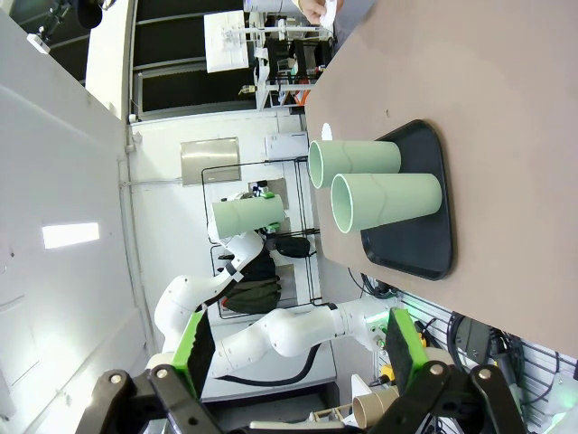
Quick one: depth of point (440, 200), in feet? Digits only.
1.6
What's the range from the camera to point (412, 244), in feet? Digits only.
1.9
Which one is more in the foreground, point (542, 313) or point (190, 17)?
point (542, 313)
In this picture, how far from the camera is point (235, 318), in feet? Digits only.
13.7
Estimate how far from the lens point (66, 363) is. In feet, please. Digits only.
5.9
